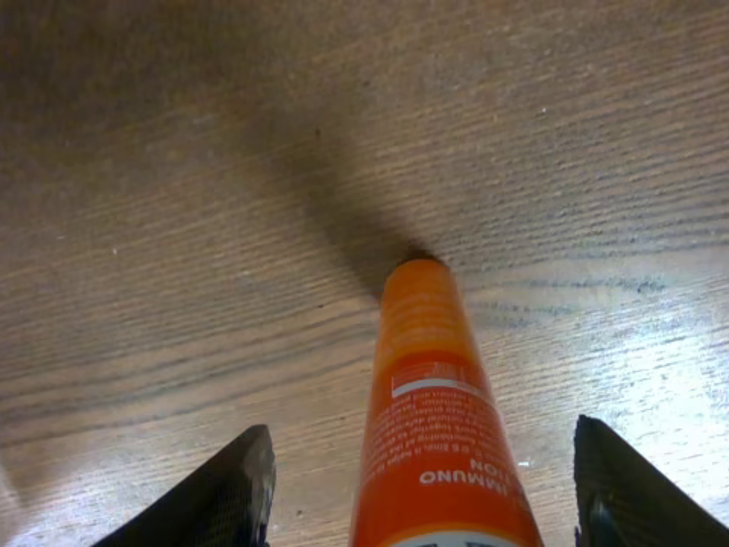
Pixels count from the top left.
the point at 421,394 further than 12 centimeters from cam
No.
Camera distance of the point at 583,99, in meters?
0.154
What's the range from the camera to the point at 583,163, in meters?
0.160
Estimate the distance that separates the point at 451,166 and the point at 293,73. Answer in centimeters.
5.9
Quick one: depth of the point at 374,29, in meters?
0.154
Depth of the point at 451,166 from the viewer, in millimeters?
164
